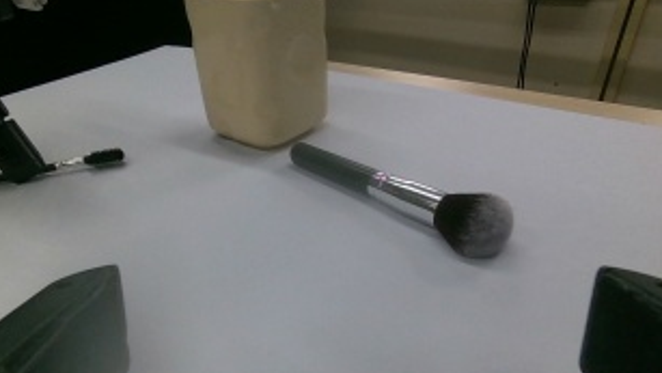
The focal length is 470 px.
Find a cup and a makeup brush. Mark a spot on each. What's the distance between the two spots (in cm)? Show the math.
Cup: at (257, 31), depth ≈ 30.7 cm
Makeup brush: at (471, 216), depth ≈ 23.7 cm
Difference across the image ≈ 17.2 cm
Depth difference = 30.7 - 23.7 = 7.0 cm
Distance = sqrt(difference across the image^2 + depth difference^2) = sqrt(17.2^2 + 7.0^2) = 18.6 cm
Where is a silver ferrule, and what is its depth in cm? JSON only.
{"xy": [406, 195], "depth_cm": 27.1}
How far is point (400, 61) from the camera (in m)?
1.58
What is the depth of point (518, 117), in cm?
38.7
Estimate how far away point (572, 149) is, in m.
0.34
